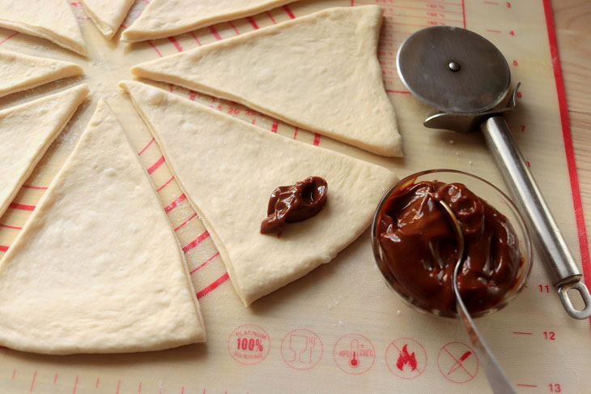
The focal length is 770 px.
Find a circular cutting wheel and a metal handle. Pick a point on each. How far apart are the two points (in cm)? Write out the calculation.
Circular cutting wheel: at (453, 70), depth ~ 45.1 cm
Metal handle: at (535, 215), depth ~ 40.6 cm
Gap in the image plane ~ 9.0 cm
Depth gap = 45.1 - 40.6 = 4.5 cm
Total distance = sqrt(gap in the image plane**2 + depth gap**2) = sqrt(9.0**2 + 4.5**2) = 10.1 cm
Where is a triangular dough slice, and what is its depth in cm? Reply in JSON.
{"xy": [248, 183], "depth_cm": 41.5}
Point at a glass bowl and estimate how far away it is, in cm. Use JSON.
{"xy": [485, 195], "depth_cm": 40.1}
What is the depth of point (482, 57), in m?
0.458
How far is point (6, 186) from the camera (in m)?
0.412
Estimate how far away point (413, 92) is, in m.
0.447
